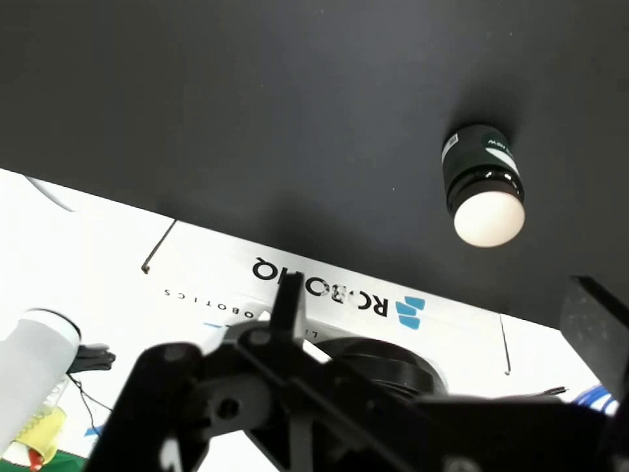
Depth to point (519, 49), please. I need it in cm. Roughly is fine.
Around 40 centimetres.
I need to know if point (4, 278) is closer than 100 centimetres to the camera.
Yes.
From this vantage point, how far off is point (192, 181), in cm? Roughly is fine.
Around 54 centimetres.
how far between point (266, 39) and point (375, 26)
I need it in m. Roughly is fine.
Around 0.10 metres.
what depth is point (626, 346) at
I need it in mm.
Around 120 millimetres.
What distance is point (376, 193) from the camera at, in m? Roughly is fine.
Around 0.51 metres.
